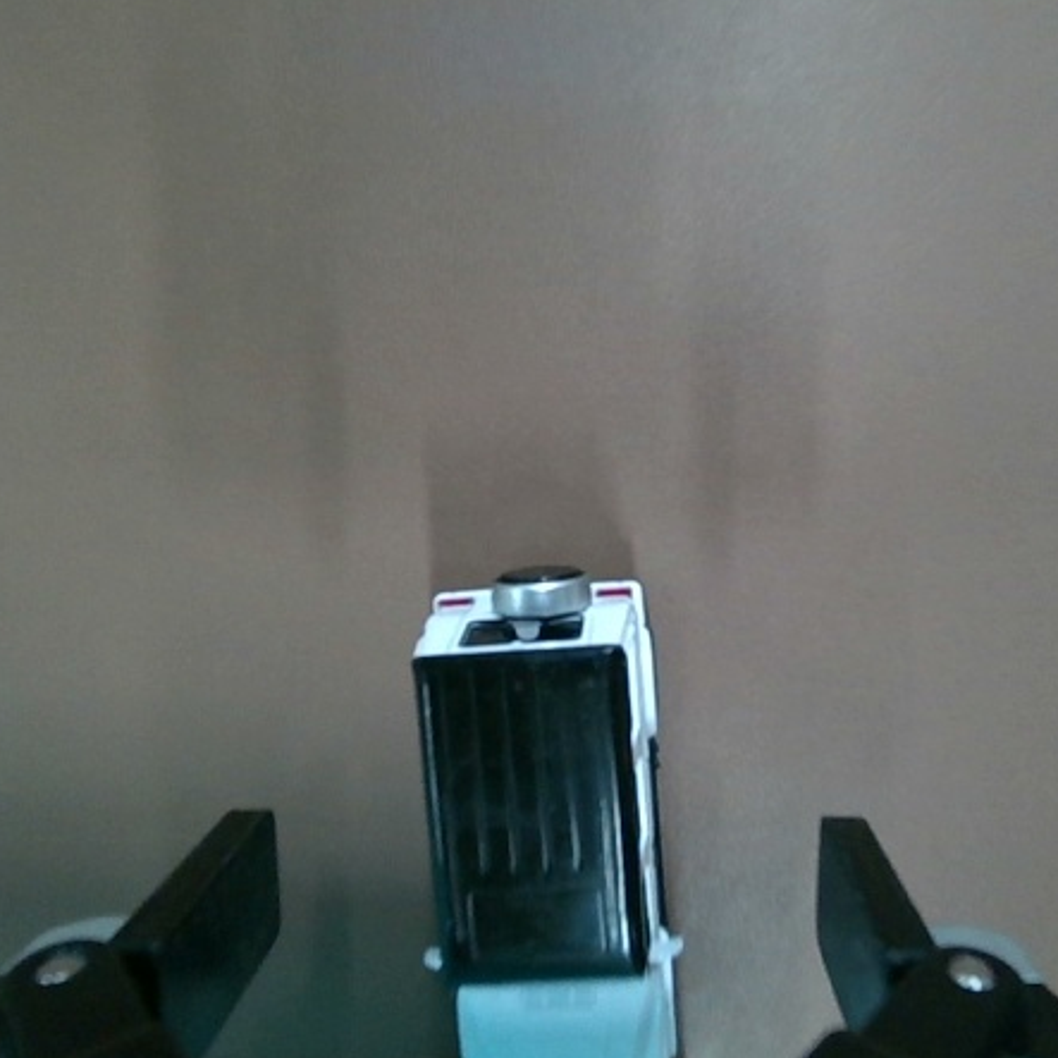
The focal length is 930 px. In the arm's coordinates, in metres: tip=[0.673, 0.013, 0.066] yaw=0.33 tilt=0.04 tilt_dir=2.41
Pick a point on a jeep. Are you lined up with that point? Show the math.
Jeep: pixel (538, 817)
Spot straight below the gripper: (561, 807)
Gap right in the image ~ -0.004 m
Gap up in the image ~ -0.003 m
Image right, in the arm's axes = (cos(yaw), sin(yaw)) = (cos(0.33), sin(0.33)) = (0.946, 0.324)
Image up, in the arm's axes = (-sin(yaw), cos(yaw)) = (-0.324, 0.946)
Move = gap right * image right + gap up * image up = -0.004 * (0.946, 0.324) + (-0.003) * (-0.324, 0.946) = (-0.003, -0.004) m
Target = tip + move = (0.673, 0.013) + (-0.003, -0.004) = (0.670, 0.009) m
Length of the move = sqrt((-0.003)**2 + (-0.004)**2) = 0.005 m
Lined up (within 0.02 m)? 0.005 < 0.02, so yes
